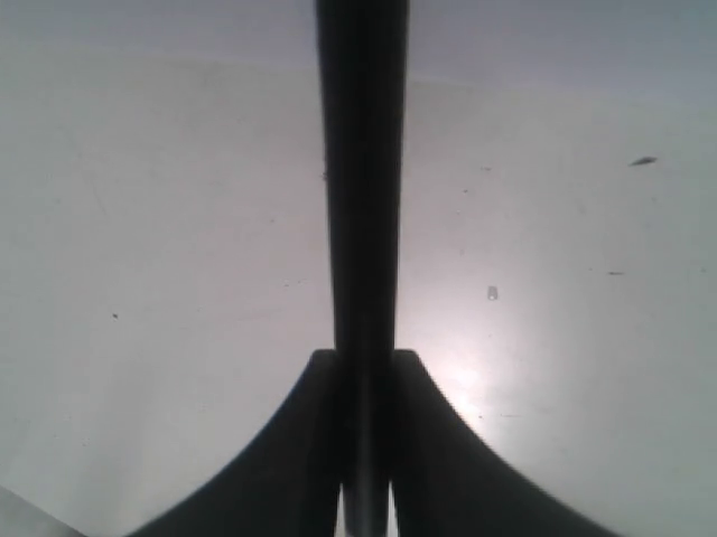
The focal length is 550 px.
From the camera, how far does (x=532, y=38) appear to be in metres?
0.115

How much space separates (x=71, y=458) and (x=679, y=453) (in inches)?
17.15

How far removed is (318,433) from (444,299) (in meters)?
0.108

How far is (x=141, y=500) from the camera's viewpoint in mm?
509

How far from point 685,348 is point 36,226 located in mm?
229

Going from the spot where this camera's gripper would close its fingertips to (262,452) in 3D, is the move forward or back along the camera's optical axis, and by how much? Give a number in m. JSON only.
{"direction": "back", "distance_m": 0.041}

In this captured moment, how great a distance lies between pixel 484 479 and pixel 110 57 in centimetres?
13.3

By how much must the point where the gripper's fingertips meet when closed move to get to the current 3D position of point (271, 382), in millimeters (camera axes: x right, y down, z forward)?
(-42, 34, 142)

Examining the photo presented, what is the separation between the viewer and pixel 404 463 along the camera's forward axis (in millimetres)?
88

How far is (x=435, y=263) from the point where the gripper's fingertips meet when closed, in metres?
0.064

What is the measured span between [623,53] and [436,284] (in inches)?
3.54

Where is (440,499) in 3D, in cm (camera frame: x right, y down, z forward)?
(1.0, 3.0, 6.6)

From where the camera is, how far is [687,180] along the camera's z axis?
132 millimetres

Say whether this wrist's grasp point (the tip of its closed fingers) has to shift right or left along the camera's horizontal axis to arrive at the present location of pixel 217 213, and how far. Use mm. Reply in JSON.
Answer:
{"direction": "left", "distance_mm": 47}

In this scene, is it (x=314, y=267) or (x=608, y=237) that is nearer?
(x=608, y=237)

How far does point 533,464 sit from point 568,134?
192 millimetres

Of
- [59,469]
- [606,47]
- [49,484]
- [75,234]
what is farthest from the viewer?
[49,484]

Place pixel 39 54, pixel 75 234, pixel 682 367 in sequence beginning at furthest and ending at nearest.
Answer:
pixel 75 234 → pixel 682 367 → pixel 39 54

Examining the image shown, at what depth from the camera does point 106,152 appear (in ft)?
0.556

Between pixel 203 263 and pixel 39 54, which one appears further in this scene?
pixel 203 263

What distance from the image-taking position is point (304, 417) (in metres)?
0.087

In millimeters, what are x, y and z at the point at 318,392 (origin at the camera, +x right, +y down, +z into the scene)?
(-7, 26, 95)

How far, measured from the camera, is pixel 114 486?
0.492m

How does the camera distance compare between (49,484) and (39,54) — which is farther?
(49,484)

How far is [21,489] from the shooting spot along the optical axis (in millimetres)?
610

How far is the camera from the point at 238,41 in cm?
13.1

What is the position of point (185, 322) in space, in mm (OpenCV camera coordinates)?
(-74, 34, 237)
